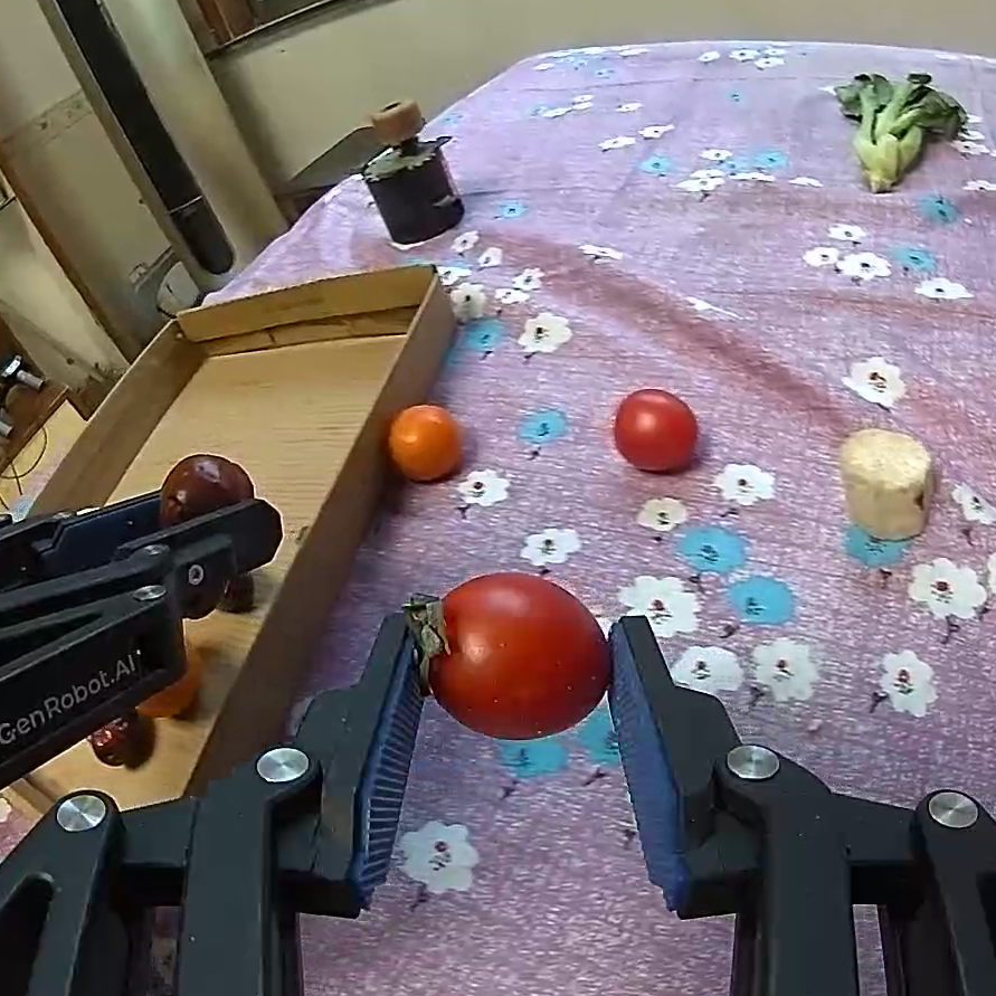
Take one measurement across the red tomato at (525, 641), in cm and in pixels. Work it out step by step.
Actual size ≈ 2.9 cm
Opposite edges: (509, 740), (537, 575)
Size in pixels = √((537 - 509)² + (740 - 575)²) = 167 px
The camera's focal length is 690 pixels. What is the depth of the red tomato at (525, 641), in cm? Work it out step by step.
Depth = focal length · actual size / size in pixels = 690 · 2.9 / 167 = 12.0 cm
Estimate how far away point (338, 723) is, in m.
0.089
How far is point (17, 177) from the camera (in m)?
1.507
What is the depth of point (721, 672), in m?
0.195
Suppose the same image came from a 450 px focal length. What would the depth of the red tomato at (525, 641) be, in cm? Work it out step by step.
Depth = focal length · actual size / size in pixels = 450 · 2.9 / 167 = 7.8 cm
